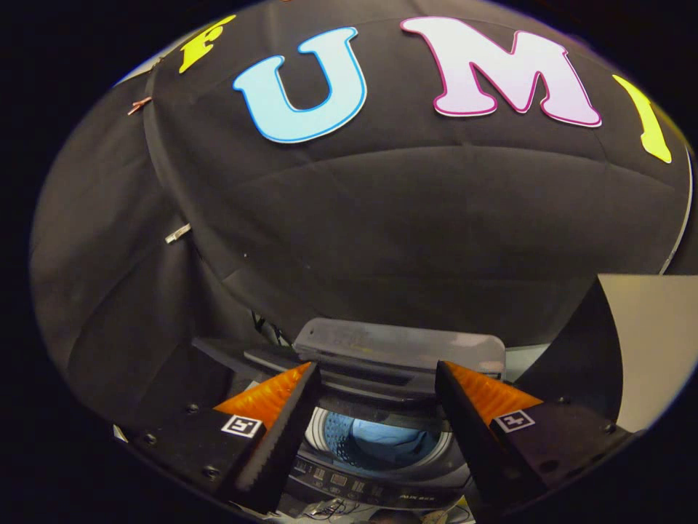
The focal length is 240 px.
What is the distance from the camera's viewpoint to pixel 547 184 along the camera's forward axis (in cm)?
32.9

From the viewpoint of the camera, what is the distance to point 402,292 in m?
0.697

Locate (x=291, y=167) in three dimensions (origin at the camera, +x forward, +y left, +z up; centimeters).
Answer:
(52.2, 14.3, 26.1)

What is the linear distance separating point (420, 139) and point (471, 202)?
0.601ft

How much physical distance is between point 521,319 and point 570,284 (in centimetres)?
22.5

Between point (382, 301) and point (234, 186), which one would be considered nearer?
point (234, 186)

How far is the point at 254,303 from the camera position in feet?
3.200

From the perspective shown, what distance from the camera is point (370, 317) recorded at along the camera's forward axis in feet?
2.791

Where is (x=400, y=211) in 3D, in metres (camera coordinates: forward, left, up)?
(0.514, -0.114, 0.131)

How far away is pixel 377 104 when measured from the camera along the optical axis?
358 mm

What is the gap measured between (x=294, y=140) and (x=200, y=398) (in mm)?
1302

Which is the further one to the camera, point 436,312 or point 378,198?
point 436,312

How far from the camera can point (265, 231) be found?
2.317ft

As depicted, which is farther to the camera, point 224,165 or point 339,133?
point 224,165

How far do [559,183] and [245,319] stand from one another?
4.380ft

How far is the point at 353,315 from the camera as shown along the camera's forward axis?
87.6cm

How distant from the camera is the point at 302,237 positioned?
0.673 m
